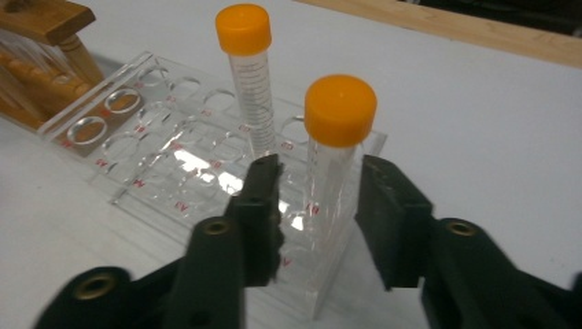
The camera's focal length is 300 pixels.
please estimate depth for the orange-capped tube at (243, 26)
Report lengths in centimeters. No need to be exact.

11 cm

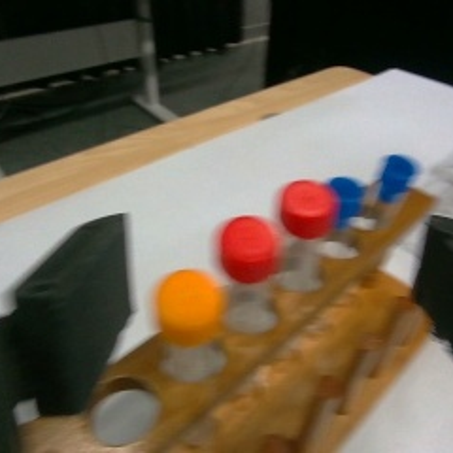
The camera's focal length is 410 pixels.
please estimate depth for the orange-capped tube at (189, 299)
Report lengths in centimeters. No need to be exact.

12 cm

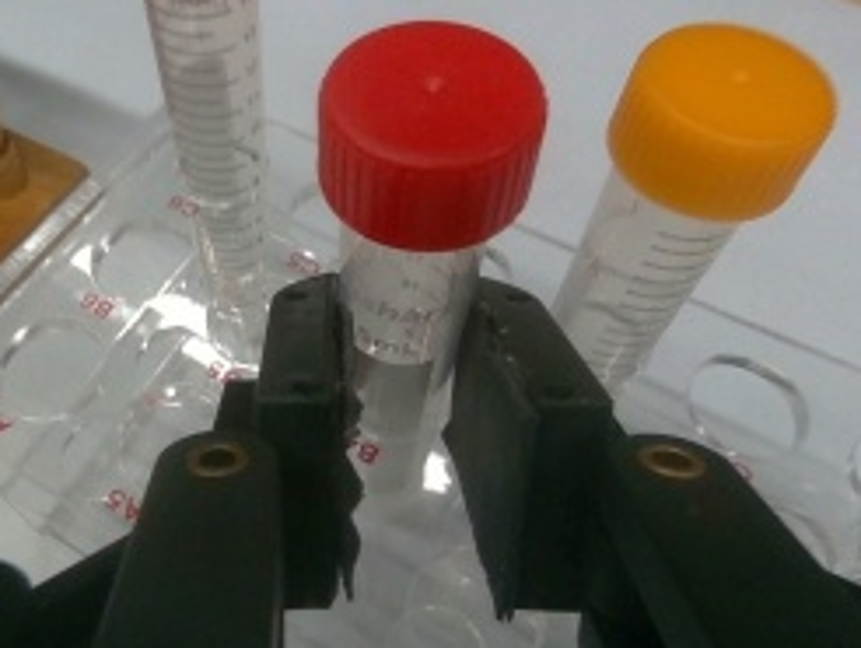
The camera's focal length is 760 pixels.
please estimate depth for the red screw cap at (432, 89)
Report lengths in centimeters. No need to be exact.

6 cm

